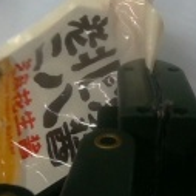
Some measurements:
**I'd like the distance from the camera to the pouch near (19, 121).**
10.9cm or so.

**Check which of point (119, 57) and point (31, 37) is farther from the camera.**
That would be point (31, 37).

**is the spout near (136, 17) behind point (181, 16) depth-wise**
nope

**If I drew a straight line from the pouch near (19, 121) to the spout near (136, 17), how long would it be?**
Estimated: 5.0cm.

